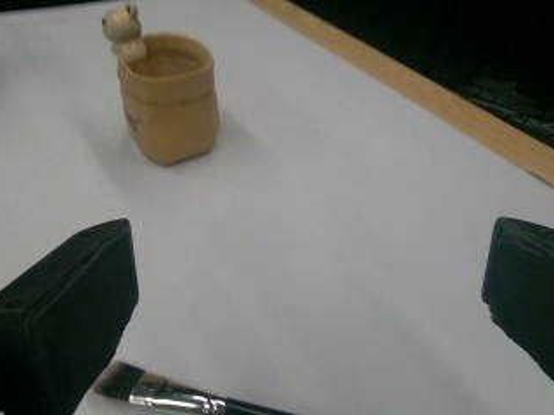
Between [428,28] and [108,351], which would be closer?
[108,351]

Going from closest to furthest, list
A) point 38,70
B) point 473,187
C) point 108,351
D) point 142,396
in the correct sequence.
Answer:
1. point 108,351
2. point 142,396
3. point 473,187
4. point 38,70

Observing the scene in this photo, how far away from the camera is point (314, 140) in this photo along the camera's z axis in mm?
349

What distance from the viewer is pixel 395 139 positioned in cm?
36.2

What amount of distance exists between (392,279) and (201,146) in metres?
0.179

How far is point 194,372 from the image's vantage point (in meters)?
0.197

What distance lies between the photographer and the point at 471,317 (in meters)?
0.237

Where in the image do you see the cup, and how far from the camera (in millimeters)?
[168, 97], 261 millimeters

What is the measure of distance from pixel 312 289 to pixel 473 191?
179 mm

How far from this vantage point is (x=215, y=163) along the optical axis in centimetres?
31.5

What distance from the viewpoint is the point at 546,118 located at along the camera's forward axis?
173.9 cm

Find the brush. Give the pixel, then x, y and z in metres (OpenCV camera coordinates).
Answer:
(168, 395), at (-0.053, 0.091, 0.181)

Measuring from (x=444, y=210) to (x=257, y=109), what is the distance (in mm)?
198

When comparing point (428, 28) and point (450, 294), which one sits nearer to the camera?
point (450, 294)

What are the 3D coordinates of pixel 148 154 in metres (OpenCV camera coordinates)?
(-0.104, -0.043, 0.303)

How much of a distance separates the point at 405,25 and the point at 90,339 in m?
1.639

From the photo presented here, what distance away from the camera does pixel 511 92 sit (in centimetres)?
189.3

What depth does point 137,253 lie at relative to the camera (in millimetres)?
246

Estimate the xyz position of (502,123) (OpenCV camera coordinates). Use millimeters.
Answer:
(250, -93, 416)
